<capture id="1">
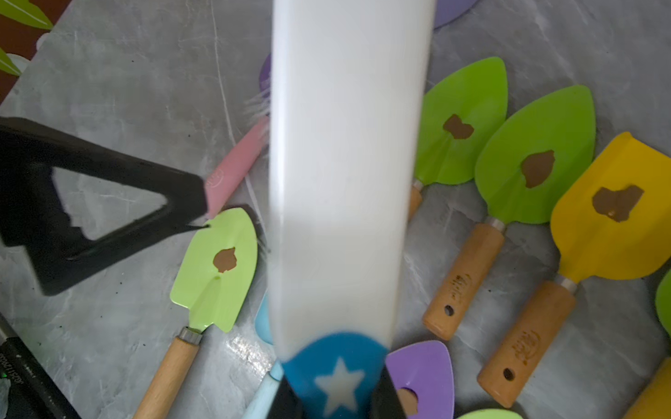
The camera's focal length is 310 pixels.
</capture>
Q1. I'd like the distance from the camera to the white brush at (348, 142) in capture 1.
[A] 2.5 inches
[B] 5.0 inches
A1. A

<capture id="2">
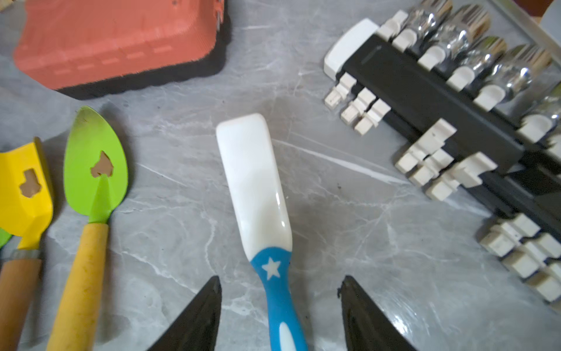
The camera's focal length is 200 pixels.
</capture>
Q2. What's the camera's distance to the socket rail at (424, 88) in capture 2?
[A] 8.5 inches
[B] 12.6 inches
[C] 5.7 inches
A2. C

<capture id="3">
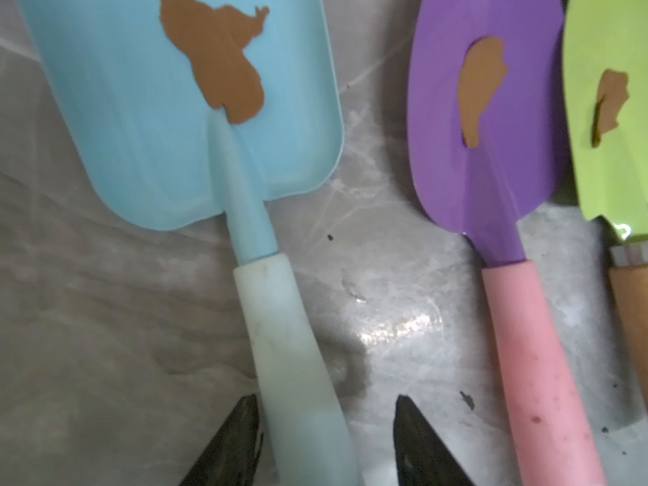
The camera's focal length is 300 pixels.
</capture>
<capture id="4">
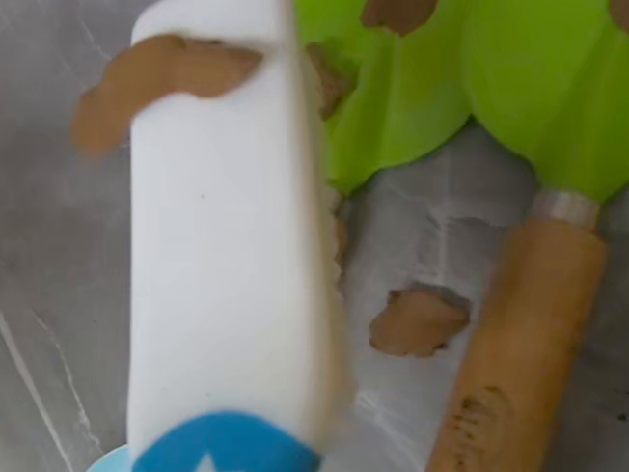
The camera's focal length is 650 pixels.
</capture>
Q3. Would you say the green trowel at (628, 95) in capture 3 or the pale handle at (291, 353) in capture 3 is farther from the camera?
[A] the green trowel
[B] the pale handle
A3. A

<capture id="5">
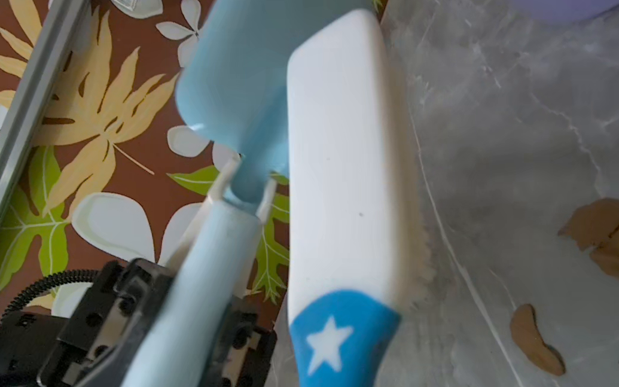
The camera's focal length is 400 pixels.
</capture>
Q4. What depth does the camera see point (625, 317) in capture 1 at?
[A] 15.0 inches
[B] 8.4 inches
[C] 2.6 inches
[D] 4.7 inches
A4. B

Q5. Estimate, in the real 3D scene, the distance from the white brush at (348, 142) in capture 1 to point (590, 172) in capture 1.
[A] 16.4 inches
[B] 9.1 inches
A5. B

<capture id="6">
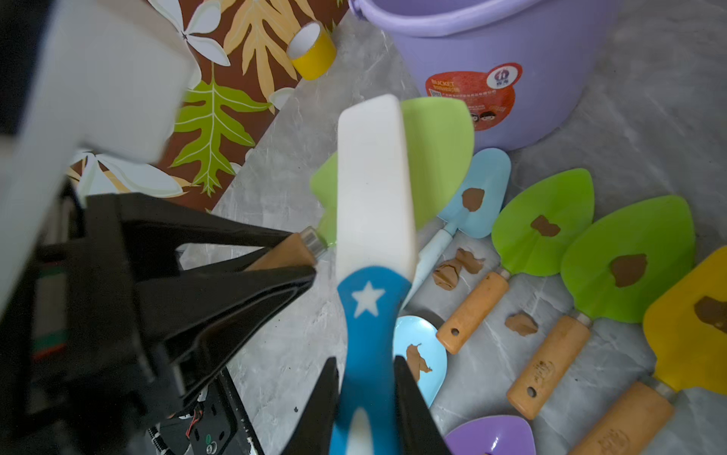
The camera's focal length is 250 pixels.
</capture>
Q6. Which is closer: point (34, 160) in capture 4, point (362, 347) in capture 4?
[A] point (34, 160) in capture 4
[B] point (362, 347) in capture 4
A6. B

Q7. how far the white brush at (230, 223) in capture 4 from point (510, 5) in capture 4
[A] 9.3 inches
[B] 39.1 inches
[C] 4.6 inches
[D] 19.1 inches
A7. C

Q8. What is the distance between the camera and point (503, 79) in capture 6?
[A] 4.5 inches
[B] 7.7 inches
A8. B

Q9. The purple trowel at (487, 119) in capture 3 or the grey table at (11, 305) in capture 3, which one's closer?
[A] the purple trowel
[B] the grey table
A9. B

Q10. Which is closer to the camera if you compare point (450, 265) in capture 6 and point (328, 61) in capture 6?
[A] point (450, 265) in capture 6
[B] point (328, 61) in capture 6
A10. A

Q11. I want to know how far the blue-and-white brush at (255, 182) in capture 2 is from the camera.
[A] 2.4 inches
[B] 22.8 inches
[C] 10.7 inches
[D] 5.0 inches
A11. D

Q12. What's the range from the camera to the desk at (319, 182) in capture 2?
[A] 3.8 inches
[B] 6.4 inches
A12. B

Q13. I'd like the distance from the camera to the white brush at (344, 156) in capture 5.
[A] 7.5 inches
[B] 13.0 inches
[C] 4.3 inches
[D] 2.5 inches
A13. C

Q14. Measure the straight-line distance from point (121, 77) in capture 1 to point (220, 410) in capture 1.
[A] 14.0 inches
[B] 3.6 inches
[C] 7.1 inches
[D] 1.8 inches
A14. A

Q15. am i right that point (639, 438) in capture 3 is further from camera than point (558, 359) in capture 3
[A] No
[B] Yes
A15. B

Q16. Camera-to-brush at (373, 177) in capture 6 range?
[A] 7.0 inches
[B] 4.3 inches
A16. B

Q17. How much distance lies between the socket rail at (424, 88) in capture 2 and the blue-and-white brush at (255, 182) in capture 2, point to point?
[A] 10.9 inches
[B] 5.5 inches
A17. B

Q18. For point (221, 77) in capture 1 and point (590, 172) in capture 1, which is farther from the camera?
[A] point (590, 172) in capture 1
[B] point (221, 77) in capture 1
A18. B

